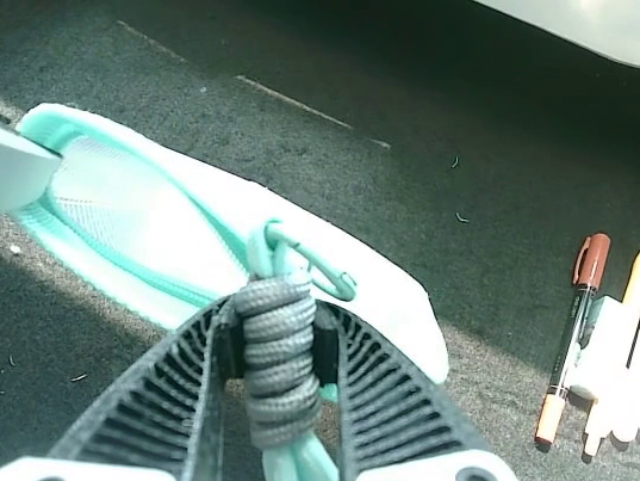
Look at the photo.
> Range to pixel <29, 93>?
13.9 inches
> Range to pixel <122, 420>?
3.4 inches
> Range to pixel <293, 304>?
4.7 inches
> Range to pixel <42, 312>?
11.7 inches
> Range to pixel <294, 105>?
14.8 inches
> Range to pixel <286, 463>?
4.7 inches
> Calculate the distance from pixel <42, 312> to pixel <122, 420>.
9.6 inches
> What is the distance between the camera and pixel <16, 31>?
14.7 inches
